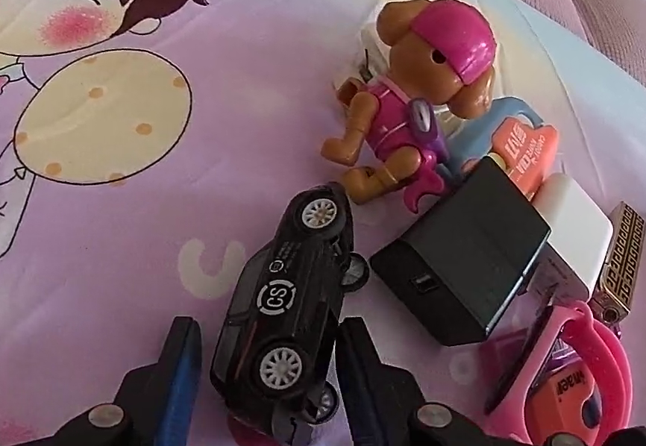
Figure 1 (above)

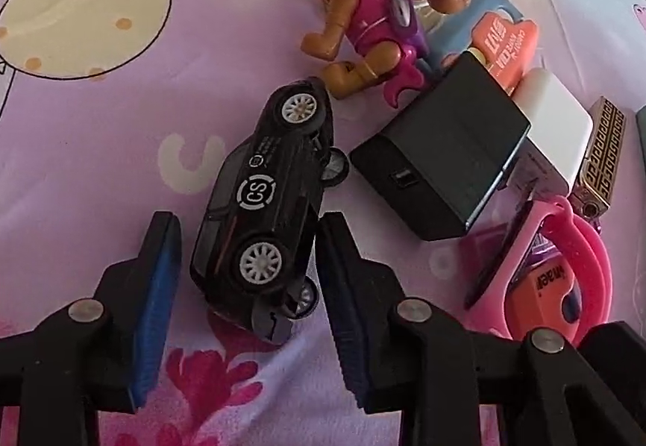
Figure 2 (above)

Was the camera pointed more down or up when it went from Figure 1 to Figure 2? down
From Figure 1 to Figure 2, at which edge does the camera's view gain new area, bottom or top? bottom
